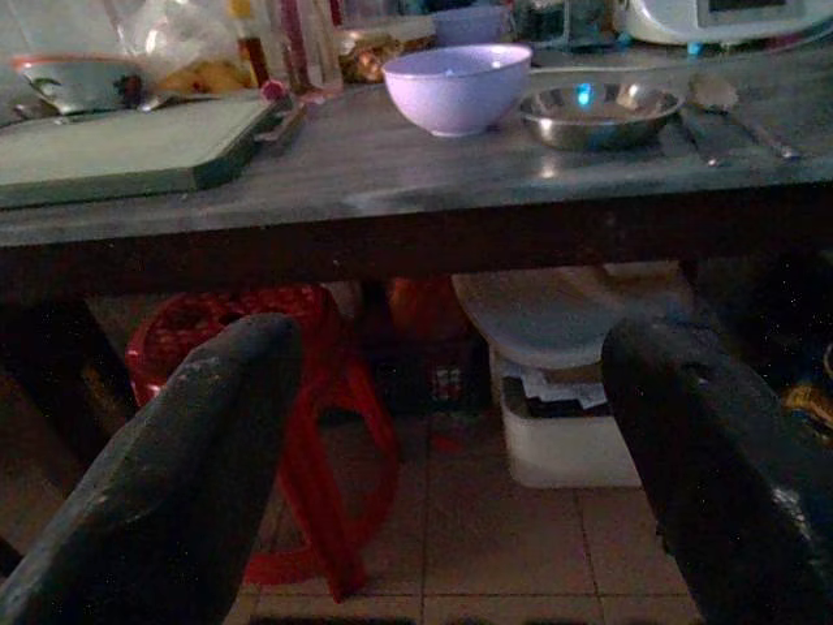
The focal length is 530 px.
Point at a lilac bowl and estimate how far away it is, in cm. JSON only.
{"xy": [456, 89], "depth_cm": 44.7}
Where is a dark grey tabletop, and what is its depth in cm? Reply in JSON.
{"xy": [389, 171], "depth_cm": 42.7}
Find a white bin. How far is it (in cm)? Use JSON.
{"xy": [559, 391], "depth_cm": 89.1}
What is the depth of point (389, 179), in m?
0.41
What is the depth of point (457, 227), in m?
0.41
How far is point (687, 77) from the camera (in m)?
0.56
